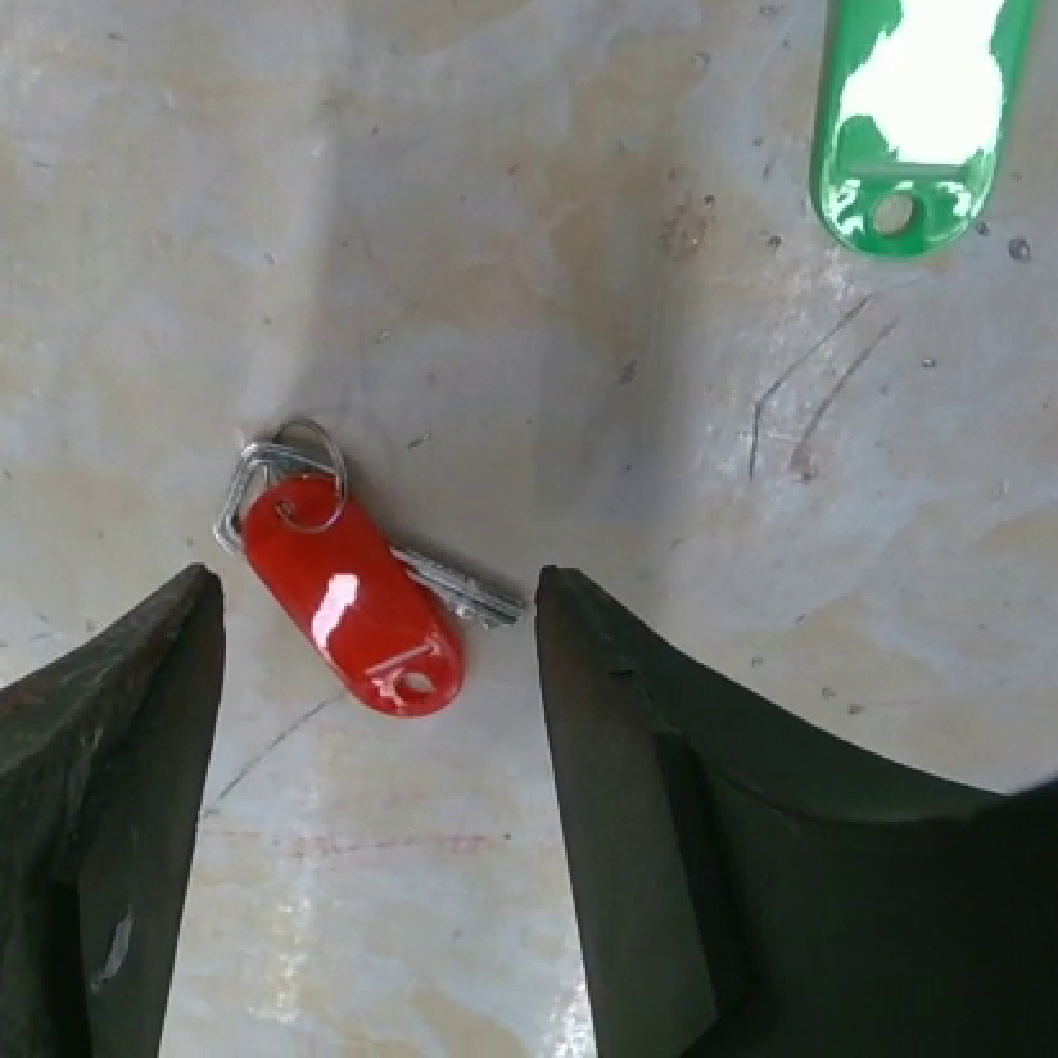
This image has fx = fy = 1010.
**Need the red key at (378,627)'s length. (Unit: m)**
0.046 m.

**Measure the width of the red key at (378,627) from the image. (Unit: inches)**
0.8 in.

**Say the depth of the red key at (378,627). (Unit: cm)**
16.3 cm.

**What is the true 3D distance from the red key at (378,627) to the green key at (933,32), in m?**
0.113 m.

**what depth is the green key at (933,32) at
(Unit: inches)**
4.8 in.

